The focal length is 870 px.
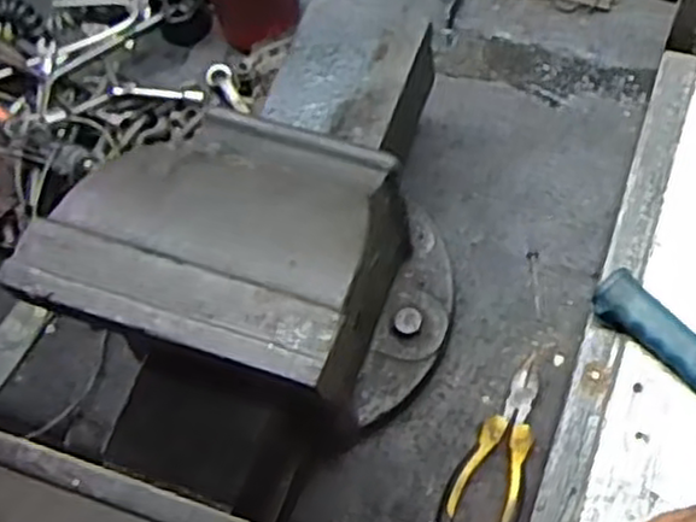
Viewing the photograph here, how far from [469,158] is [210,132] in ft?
0.915

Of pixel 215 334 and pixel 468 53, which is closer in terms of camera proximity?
pixel 215 334

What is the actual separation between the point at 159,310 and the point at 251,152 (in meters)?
0.171

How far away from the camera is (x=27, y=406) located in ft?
2.479

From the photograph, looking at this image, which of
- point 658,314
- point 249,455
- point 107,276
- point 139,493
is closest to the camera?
point 139,493

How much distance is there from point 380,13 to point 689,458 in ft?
1.414

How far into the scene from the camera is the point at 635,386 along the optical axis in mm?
682

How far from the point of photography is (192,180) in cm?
55.4

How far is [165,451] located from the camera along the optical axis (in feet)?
1.862

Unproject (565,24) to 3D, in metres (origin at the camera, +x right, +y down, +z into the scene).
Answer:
(0.215, -0.234, 0.858)

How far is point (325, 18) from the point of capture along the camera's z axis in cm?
71.1

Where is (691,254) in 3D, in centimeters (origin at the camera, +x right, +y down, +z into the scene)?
(28.9, -0.5, 71.6)

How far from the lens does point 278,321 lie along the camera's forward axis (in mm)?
483

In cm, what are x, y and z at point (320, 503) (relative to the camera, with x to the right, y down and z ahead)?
(-2.2, 19.6, 70.2)

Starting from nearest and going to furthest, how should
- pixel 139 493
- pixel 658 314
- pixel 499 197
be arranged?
pixel 139 493
pixel 658 314
pixel 499 197

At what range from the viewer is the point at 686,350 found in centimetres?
65.9

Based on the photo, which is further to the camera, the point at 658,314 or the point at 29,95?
the point at 29,95

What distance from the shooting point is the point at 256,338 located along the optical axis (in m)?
0.480

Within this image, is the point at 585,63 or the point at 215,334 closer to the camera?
the point at 215,334

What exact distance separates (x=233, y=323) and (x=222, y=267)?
0.114ft

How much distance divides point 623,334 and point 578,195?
0.149 meters

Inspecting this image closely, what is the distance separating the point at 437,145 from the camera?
82.2 centimetres

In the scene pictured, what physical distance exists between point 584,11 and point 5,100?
1.814 ft
